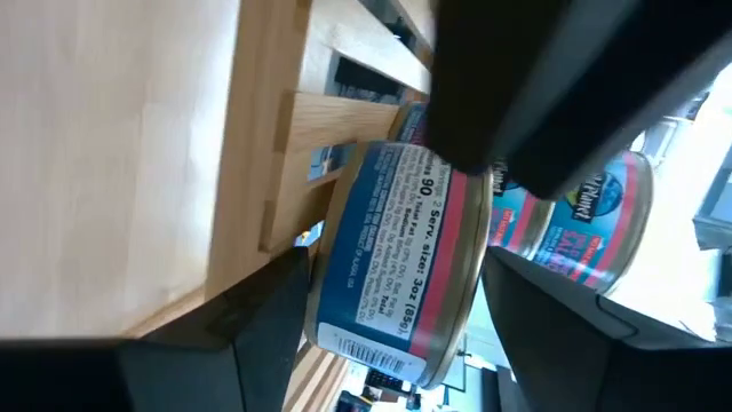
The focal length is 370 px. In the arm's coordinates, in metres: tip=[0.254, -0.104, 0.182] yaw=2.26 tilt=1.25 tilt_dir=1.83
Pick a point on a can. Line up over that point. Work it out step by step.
Can: at (405, 232)
Where the gripper would land: (295, 237)
Error right in the picture ≈ 0.001 m
Error up in the picture ≈ 0.015 m
Picture right, in the arm's axes = (cos(yaw), sin(yaw)) = (cos(2.26), sin(2.26)) = (-0.636, 0.772)
Picture up, in the arm's axes = (-sin(yaw), cos(yaw)) = (-0.772, -0.636)
Move = error right * picture right + error up * picture up = 0.001 * (-0.636, 0.772) + 0.015 * (-0.772, -0.636) = (-0.012, -0.009) m
Goal = tip + move = (0.254, -0.104) + (-0.012, -0.009) = (0.242, -0.113) m
Length of the move = sqrt((-0.012)^2 + (-0.009)^2) = 0.015 m
Lined up already (within 0.02 m)? 0.015 < 0.02, so yes
